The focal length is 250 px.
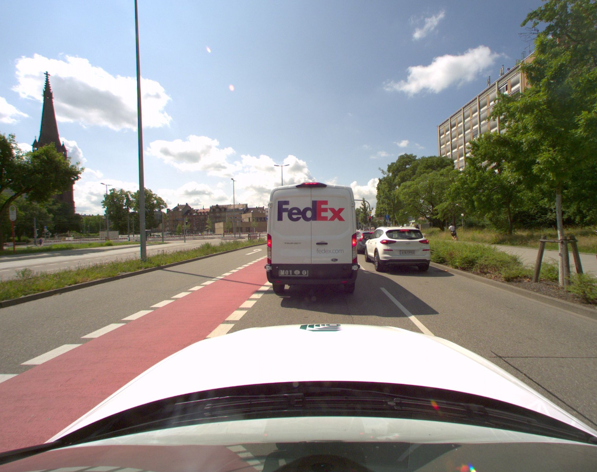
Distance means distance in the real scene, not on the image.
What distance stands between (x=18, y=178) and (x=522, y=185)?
33837 millimetres

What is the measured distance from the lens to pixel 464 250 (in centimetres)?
865

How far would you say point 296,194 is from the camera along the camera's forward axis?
5403 millimetres

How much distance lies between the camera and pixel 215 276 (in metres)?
8.86

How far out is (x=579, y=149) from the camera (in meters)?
5.50

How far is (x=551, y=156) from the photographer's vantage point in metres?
5.35

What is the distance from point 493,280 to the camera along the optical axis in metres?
6.42

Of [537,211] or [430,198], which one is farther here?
[430,198]

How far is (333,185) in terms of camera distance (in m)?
5.35

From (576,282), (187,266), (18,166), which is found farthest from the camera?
(18,166)

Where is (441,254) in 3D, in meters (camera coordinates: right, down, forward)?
(5.45, 0.68, 9.12)

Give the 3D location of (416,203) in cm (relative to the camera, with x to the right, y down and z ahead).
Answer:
(1480, -402, 2994)

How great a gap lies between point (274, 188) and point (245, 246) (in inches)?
673

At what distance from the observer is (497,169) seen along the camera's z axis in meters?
18.7

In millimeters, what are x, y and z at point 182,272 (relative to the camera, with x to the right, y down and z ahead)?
(-4230, 1326, 9612)

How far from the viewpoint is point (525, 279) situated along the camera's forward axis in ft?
20.1

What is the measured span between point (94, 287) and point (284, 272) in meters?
5.53

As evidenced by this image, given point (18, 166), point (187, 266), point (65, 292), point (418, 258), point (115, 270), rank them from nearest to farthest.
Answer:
1. point (65, 292)
2. point (418, 258)
3. point (115, 270)
4. point (187, 266)
5. point (18, 166)

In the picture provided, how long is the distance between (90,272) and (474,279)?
12177 millimetres

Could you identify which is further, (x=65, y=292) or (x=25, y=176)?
(x=25, y=176)

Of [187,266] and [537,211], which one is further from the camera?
[537,211]

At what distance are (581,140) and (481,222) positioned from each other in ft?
171

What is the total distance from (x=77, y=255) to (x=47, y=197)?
993cm
